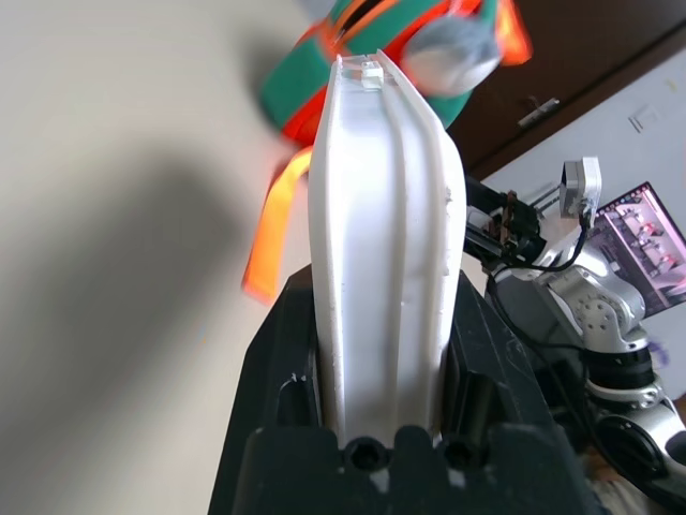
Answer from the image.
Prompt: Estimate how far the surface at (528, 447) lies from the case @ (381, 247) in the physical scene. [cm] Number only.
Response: 4.0

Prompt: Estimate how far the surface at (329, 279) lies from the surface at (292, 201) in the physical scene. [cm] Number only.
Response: 35.6

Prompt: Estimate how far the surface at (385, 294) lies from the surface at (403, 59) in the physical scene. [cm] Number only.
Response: 37.4

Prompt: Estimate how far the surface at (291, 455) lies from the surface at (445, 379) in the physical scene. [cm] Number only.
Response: 3.8

